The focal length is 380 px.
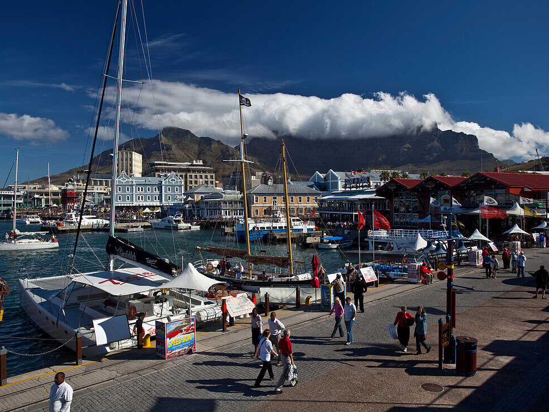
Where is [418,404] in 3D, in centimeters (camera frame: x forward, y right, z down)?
(796, 307, 423)

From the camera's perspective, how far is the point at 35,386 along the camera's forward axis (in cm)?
927

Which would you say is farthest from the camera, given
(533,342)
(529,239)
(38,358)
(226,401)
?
(529,239)

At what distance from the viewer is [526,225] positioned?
4757 cm

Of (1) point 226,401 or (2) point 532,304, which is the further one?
(2) point 532,304

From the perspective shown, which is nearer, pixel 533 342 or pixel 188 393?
pixel 188 393

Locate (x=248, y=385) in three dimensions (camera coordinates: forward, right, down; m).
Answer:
(9.06, -0.63, 4.33)

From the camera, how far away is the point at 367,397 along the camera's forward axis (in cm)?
831

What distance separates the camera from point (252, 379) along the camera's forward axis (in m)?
9.42

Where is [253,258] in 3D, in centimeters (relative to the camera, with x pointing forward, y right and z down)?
(2699, -148, 375)

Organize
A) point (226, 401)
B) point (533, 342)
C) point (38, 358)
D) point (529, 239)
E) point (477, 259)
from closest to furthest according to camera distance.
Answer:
1. point (226, 401)
2. point (533, 342)
3. point (38, 358)
4. point (477, 259)
5. point (529, 239)

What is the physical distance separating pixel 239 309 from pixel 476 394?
8567 millimetres

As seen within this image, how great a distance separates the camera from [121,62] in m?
17.4

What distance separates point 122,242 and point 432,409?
14675 millimetres

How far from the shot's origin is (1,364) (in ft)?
31.0

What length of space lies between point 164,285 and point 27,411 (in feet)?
18.9

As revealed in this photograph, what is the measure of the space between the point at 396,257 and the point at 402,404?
3534 centimetres

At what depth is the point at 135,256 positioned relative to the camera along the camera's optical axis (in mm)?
16811

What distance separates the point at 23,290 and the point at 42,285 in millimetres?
2048

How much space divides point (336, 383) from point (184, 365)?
4238 millimetres

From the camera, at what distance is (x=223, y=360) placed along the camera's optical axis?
10788 mm

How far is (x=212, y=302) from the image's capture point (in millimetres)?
16776
